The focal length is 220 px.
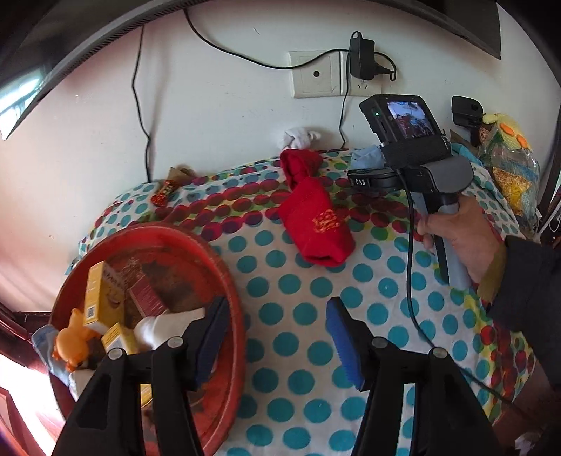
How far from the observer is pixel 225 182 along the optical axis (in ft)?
1.172

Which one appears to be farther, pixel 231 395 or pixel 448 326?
pixel 448 326

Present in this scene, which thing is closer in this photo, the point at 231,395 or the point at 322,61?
the point at 231,395

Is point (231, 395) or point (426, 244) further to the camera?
point (426, 244)

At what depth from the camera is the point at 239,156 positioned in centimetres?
37.3

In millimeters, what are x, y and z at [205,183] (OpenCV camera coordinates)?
(-130, -107, 364)

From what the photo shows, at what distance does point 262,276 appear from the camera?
23.9cm

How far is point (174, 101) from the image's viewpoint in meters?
0.263

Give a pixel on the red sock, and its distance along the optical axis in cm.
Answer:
[315,224], 22.0 cm

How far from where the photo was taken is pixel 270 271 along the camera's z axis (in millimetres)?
242

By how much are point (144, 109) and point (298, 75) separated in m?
0.257

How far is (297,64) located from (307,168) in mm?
176

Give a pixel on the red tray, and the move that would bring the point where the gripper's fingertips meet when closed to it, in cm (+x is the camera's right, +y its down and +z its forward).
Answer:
[228, 282], offset (-4.4, 0.2, 6.4)

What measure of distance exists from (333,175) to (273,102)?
0.161 meters

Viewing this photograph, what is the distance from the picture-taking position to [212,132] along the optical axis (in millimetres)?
324

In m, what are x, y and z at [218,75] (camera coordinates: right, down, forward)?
(-0.090, -0.257, 0.249)

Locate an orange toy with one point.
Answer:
(70, 347)

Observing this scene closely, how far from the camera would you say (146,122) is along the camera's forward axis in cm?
27.7

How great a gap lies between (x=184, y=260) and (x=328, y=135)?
33.1 centimetres

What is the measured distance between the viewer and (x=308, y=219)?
0.231m

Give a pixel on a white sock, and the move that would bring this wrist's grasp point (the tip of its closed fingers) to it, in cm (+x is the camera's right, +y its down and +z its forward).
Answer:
(164, 326), offset (-9.7, 3.8, 2.8)
